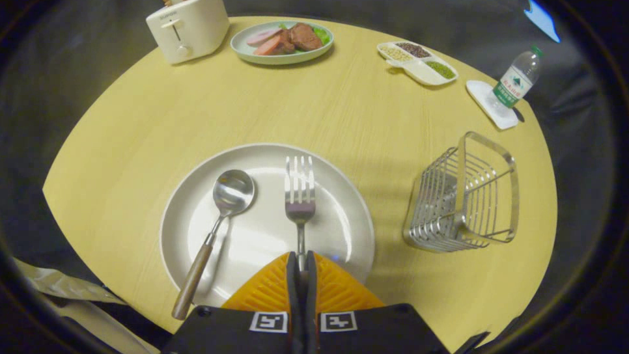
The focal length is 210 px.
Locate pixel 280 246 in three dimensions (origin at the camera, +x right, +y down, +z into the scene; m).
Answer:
(-0.034, 0.082, 0.206)

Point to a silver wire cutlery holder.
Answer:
(462, 202)

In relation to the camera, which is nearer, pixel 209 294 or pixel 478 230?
pixel 209 294

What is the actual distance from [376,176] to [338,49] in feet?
1.017

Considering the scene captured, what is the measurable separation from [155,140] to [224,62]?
21.9 centimetres

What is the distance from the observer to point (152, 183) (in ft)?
0.758

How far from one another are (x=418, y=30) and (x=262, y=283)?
0.683m

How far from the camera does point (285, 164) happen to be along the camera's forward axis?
23.4 cm

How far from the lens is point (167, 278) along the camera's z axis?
7.15 inches

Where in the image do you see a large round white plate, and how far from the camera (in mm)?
(338,235), 210 mm

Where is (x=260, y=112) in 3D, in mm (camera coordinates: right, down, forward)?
(-76, -104, 282)

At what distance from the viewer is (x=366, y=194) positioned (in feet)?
0.782

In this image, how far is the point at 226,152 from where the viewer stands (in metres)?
0.213

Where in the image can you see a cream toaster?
(187, 25)

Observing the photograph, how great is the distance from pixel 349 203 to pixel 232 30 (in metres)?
0.569

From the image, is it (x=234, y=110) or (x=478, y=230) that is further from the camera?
(x=234, y=110)

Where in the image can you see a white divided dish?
(418, 62)

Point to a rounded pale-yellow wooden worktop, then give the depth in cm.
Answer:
(155, 117), 28.0 cm

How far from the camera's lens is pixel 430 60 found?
1.113 ft

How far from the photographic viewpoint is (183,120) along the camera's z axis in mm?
276

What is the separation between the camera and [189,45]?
0.292 m

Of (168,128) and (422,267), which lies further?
(168,128)

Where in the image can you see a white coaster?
(488, 103)
